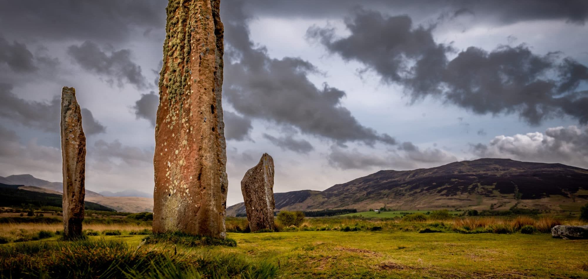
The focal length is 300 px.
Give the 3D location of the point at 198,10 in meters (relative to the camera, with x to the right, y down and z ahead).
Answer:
(-2.87, -3.89, 9.16)

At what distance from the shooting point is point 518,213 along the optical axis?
71062 mm

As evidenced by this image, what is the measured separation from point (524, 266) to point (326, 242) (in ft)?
15.8

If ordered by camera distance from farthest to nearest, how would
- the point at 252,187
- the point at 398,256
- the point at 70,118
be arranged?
the point at 252,187 → the point at 70,118 → the point at 398,256

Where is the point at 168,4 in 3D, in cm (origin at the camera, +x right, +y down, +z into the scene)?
(-430, -466, 1042)

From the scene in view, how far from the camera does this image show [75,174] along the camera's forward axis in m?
10.2

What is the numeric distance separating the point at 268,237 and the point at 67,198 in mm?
6894

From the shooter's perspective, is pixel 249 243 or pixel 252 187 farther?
pixel 252 187

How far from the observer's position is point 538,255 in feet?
18.9

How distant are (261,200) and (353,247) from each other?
10.3 meters

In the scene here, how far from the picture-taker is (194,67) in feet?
28.5

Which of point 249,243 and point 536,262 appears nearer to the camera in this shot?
point 536,262

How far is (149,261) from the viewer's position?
2885mm

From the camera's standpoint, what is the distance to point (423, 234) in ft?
36.9

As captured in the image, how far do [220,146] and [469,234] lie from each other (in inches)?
353

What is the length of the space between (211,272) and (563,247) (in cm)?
801

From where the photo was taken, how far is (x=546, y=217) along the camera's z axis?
473 inches

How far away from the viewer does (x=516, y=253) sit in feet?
19.9

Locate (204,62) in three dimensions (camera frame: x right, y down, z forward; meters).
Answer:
(-2.55, -2.20, 8.66)

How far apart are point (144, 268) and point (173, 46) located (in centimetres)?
850

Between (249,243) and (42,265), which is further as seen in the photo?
(249,243)

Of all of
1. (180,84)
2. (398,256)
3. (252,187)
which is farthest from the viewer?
(252,187)

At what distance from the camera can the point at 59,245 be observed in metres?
3.65
